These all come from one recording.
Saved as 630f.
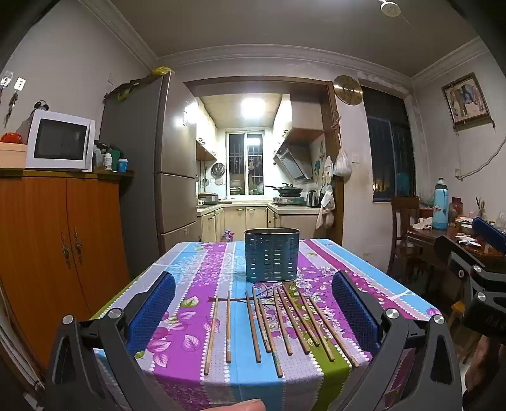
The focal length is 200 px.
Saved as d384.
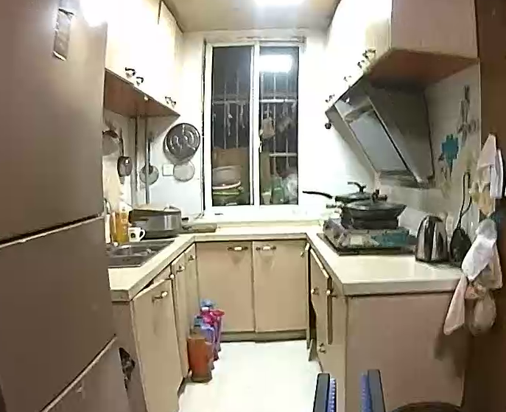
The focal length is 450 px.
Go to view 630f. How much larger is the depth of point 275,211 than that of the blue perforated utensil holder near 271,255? Approx. 163.9 cm
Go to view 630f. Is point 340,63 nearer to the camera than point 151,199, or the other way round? Point 151,199
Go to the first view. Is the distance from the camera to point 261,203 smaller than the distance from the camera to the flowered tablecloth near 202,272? No
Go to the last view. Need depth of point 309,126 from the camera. Approx. 354.5 cm
